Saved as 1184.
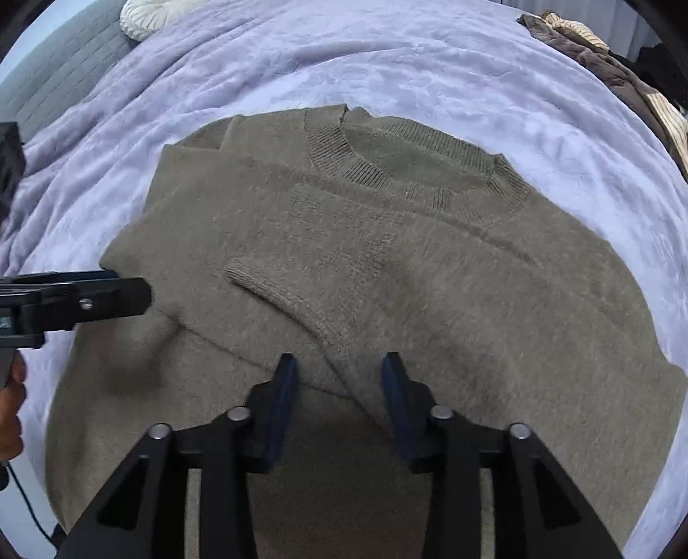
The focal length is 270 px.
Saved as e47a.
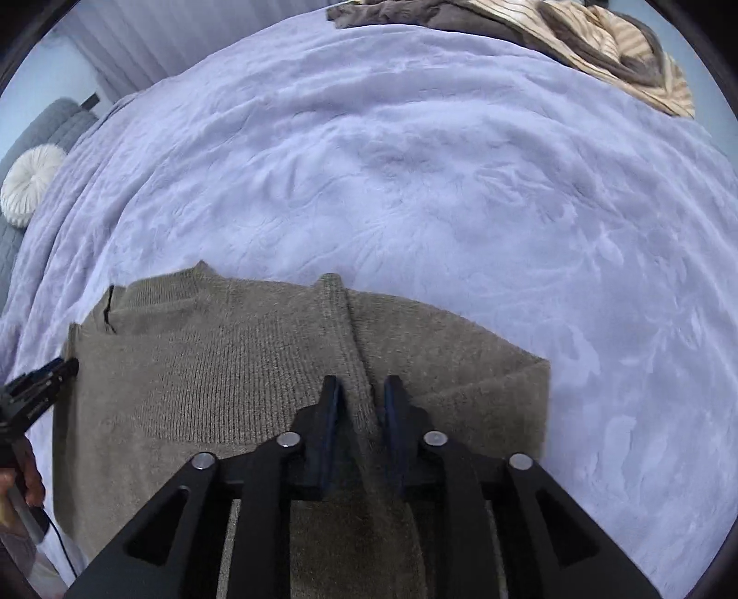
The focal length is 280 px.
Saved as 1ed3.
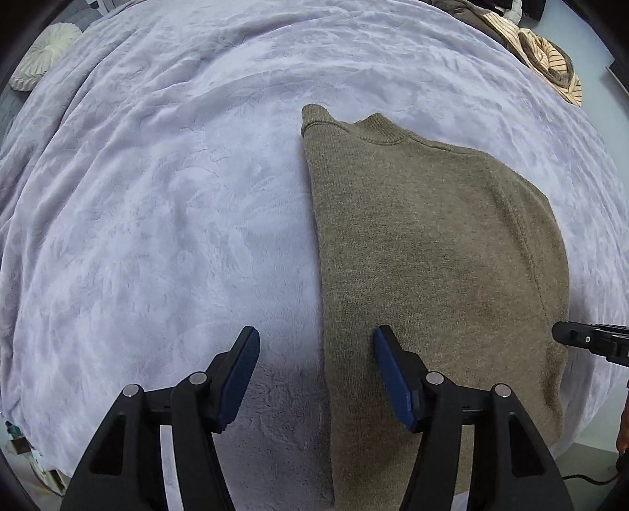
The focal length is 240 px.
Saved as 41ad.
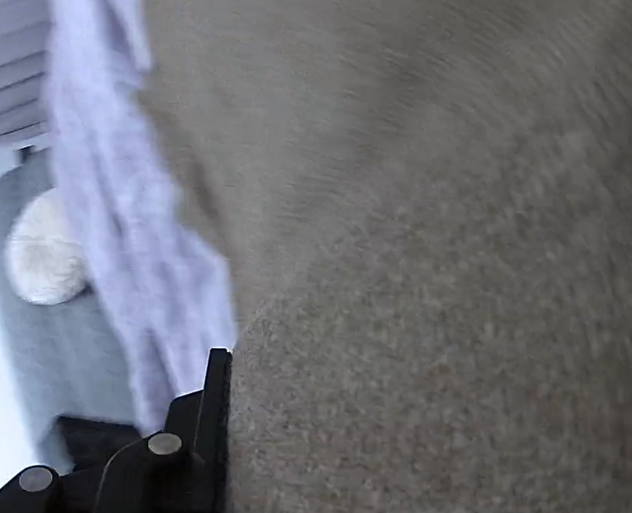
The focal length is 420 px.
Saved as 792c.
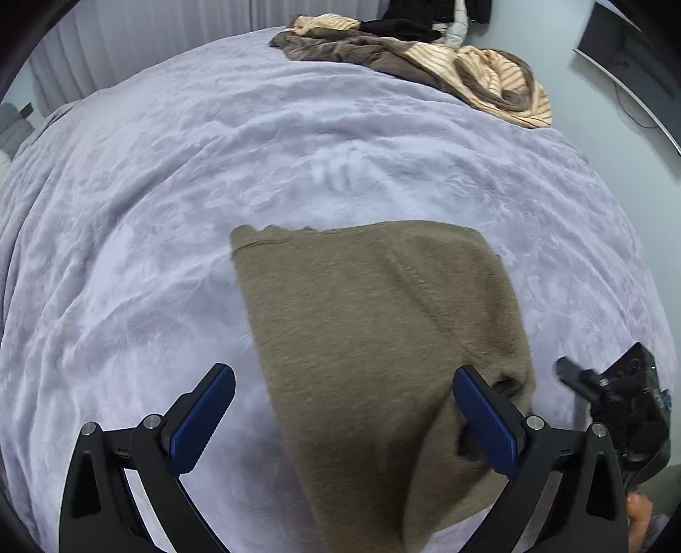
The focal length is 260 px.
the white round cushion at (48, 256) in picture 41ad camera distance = 104 cm
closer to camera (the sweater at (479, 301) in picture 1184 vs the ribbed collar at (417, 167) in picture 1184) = The sweater
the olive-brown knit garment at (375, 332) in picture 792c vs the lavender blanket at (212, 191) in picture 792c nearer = The olive-brown knit garment
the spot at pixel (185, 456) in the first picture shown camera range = 6 cm
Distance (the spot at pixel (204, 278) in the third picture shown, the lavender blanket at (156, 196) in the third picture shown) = 10 cm
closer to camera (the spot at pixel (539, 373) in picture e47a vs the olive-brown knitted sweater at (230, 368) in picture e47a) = The spot at pixel (539, 373) in picture e47a
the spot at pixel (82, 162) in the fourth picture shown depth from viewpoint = 86 cm
